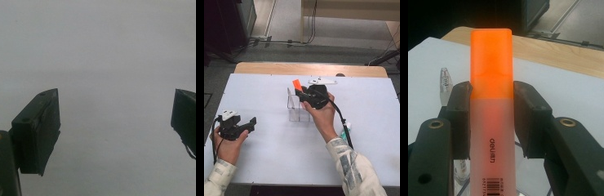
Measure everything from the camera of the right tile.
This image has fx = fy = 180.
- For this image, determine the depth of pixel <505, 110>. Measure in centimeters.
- Approx. 9.9 cm
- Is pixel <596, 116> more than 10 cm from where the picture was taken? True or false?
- True
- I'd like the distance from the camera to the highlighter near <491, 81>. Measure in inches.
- Approx. 4.0 in
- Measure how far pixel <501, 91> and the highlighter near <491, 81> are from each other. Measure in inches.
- Approx. 0.3 in
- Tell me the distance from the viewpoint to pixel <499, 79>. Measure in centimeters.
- Approx. 10.3 cm
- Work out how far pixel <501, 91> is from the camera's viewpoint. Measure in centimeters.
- Approx. 10.1 cm
